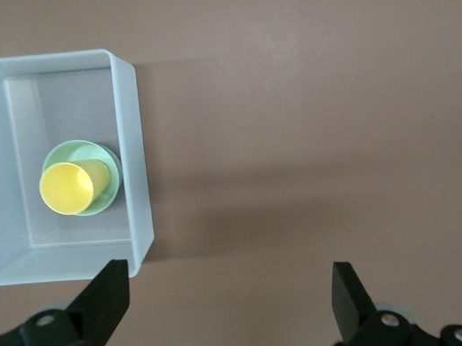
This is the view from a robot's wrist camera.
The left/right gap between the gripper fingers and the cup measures 26 centimeters left.
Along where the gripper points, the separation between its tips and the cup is 33 centimeters.
